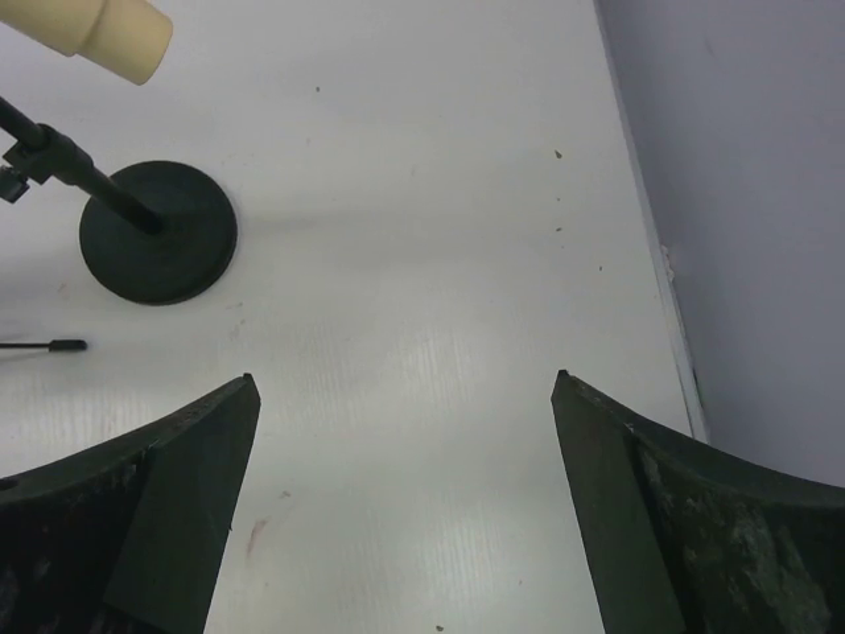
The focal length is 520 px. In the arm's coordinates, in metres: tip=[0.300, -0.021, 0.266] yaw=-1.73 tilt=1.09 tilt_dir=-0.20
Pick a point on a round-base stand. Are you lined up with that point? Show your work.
Round-base stand: pixel (160, 270)
Going straight down, the gripper lands at: (391, 417)
Error right in the picture ≈ -0.175 m
Error up in the picture ≈ 0.110 m
Picture right, in the arm's axes = (cos(yaw), sin(yaw)) = (cos(-1.73), sin(-1.73)) = (-0.159, -0.987)
Picture up, in the arm's axes = (-sin(yaw), cos(yaw)) = (0.987, -0.159)
Move = error right * picture right + error up * picture up = -0.175 * (-0.159, -0.987) + 0.110 * (0.987, -0.159) = (0.136, 0.155) m
Goal = tip + move = (0.300, -0.021) + (0.136, 0.155) = (0.436, 0.134) m
Length of the move = sqrt(0.136^2 + 0.155^2) = 0.206 m
Lined up (within 0.02 m)? 0.206 >= 0.02, so no
